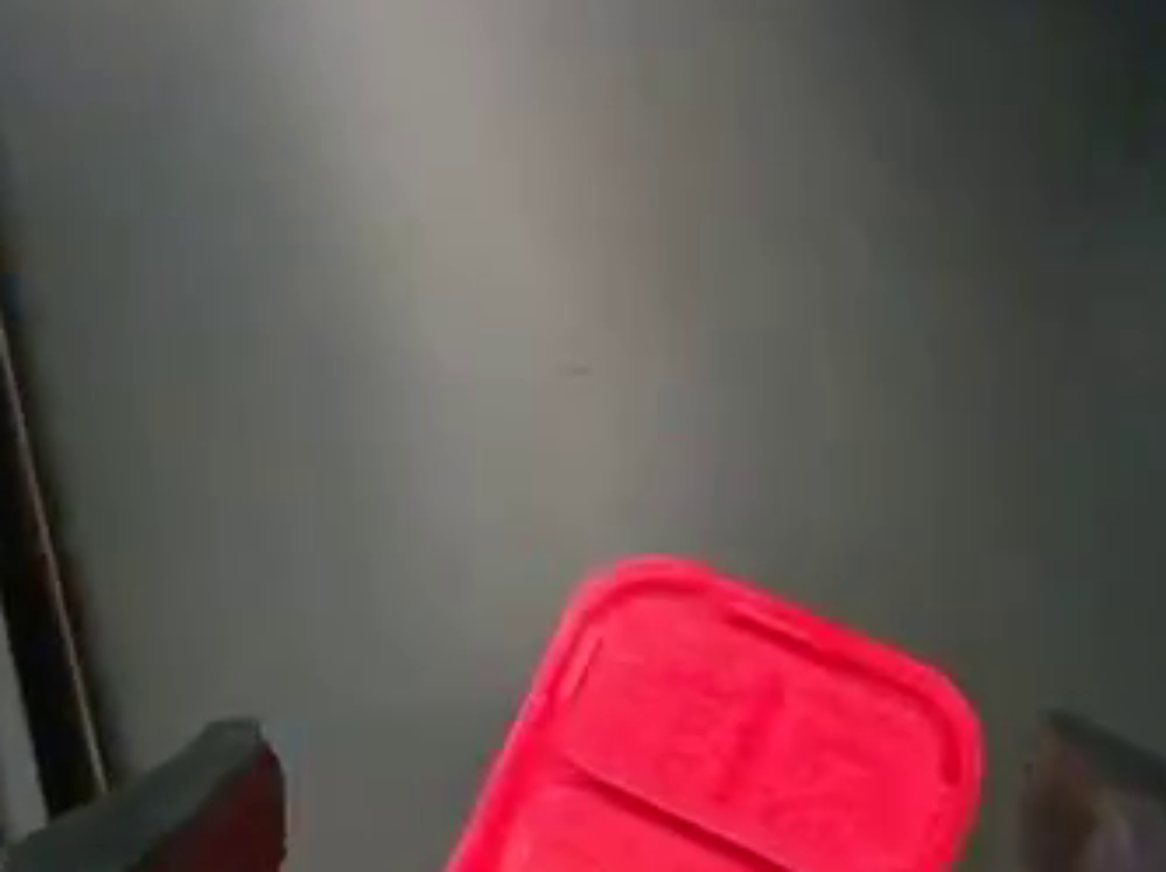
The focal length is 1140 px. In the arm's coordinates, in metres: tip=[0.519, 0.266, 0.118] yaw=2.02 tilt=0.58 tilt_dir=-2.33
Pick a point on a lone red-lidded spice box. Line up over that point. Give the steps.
Lone red-lidded spice box: pixel (681, 866)
Where the gripper would land: (654, 776)
Offset right in the picture ≈ 0.002 m
Offset up in the picture ≈ -0.009 m
Picture right, in the arm's axes = (cos(yaw), sin(yaw)) = (cos(2.02), sin(2.02)) = (-0.434, 0.901)
Picture up, in the arm's axes = (-sin(yaw), cos(yaw)) = (-0.901, -0.434)
Move = offset right × picture right + offset up × picture up = 0.002 × (-0.434, 0.901) + (-0.009) × (-0.901, -0.434) = (0.007, 0.006) m
New position = tip + move = (0.519, 0.266) + (0.007, 0.006) = (0.526, 0.272) m
Distance to move = √(0.007² + 0.006²) = 0.009 m
Lined up before the move (within 0.02 m)? 0.009 < 0.02, so yes
